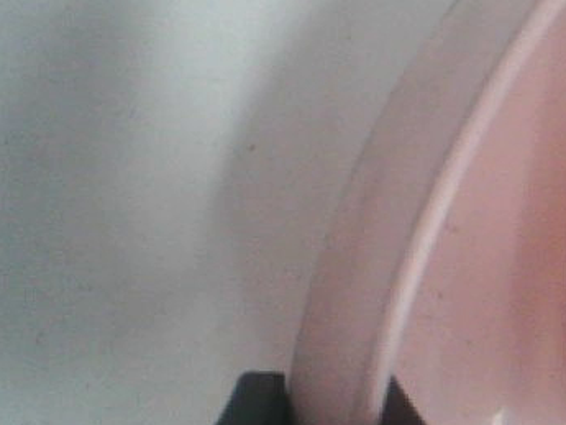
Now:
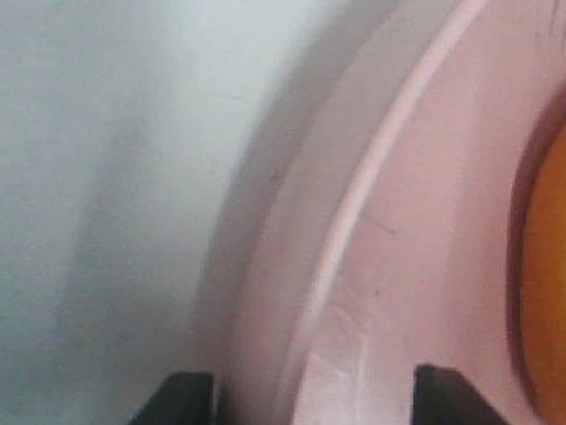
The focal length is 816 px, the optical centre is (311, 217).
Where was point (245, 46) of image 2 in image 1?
[226, 37]
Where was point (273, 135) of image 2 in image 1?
[252, 112]
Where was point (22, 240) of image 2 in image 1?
[41, 200]
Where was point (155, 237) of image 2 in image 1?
[152, 199]
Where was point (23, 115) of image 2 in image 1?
[40, 98]
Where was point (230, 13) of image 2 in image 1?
[212, 9]
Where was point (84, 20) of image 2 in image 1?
[88, 18]
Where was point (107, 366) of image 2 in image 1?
[114, 306]
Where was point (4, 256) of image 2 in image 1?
[27, 214]
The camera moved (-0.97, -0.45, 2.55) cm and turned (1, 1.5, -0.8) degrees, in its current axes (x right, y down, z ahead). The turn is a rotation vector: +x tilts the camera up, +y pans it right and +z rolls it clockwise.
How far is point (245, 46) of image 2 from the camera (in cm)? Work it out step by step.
Same point in image 1: (226, 37)
Lens distortion: small
With the camera's turn undone = (226, 37) rotated by (-1, -1.5, 0.8) degrees = (207, 50)
Parallax in x = 207 - 245 = -38 px
Pixels from centre = 207 - 311 = -104 px
Depth = (focal length · move right - pixels from centre · move ahead) / parallax = (816 · (-0.97) - (-104) · 2.55) / (-38) = (-791.52 - (-265.2)) / (-38) = -526.32 / (-38) = 13.9 cm
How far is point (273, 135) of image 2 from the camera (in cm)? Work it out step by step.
Same point in image 1: (252, 112)
Lens distortion: small
With the camera's turn undone = (252, 112) rotated by (-1, -1.5, 0.8) degrees = (232, 125)
Parallax in x = 232 - 273 = -41 px
Pixels from centre = 232 - 311 = -79 px
Depth = (focal length · move right - pixels from centre · move ahead) / parallax = (816 · (-0.97) - (-79) · 2.55) / (-41) = (-791.52 - (-201.45)) / (-41) = -590.07 / (-41) = 14.4 cm
